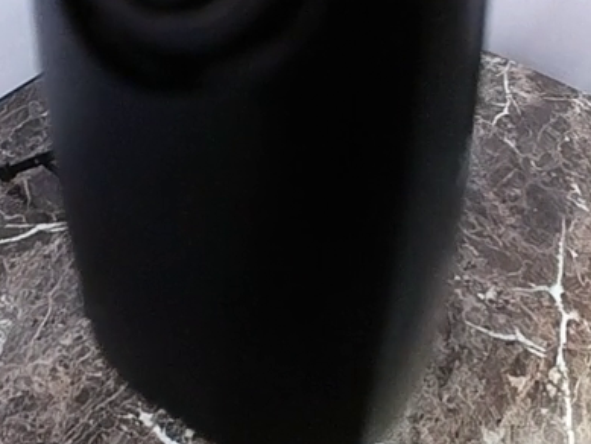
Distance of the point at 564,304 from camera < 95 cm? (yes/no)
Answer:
yes
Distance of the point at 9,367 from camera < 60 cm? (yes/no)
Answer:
yes
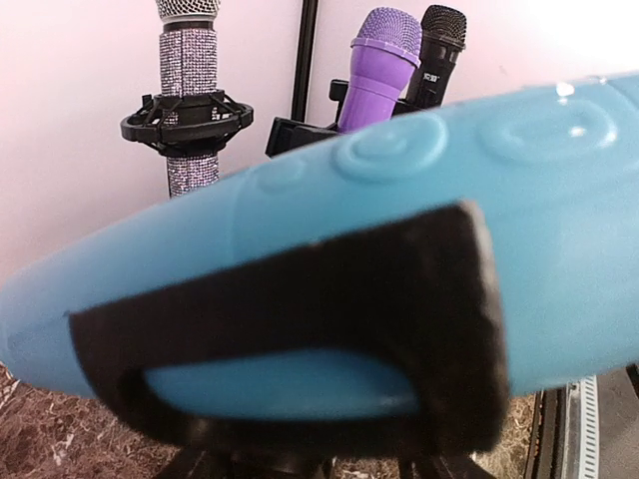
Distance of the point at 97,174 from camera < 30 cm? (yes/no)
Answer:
no
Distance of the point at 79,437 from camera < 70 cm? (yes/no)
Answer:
yes
